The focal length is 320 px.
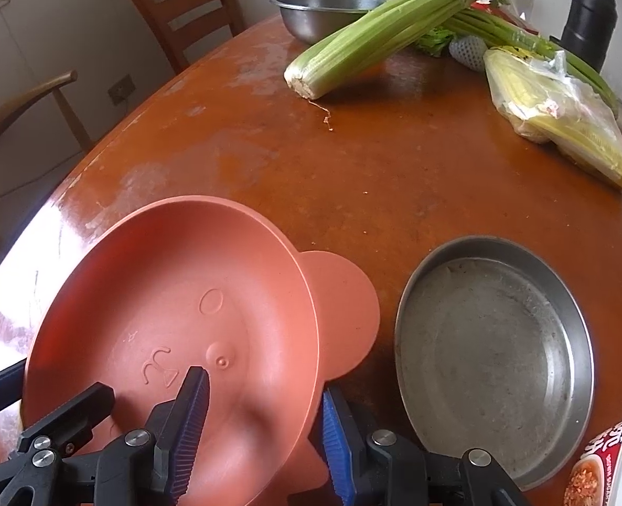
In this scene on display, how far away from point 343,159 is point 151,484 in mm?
224

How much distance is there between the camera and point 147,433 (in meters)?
0.066

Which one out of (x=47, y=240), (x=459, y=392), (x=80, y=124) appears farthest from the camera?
(x=80, y=124)

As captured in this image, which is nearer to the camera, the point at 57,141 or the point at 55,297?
the point at 55,297

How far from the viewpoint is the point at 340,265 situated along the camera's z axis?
0.122m

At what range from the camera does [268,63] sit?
333 mm

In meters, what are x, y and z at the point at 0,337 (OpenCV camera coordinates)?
(-0.225, 0.055, 0.149)

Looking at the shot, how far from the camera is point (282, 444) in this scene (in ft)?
0.314

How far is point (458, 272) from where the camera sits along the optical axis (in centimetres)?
17.5

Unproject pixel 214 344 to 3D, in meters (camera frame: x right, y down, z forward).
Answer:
(-0.041, 0.039, 0.130)

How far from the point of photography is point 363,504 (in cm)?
5.9

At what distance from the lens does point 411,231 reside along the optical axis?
0.198m

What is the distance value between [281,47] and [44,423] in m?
0.443

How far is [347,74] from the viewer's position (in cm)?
26.1

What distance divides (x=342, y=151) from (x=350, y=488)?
22.0 centimetres

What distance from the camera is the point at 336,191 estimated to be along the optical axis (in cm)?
21.4

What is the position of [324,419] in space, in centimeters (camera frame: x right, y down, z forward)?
(0.6, 5.3, 9.4)

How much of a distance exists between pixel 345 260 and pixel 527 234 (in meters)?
0.170

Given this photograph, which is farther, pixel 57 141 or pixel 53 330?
pixel 57 141

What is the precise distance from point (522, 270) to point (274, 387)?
0.539 ft

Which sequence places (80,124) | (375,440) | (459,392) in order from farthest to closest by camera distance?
(80,124) → (459,392) → (375,440)

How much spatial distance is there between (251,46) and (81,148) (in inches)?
28.84

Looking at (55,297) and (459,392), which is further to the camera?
(459,392)
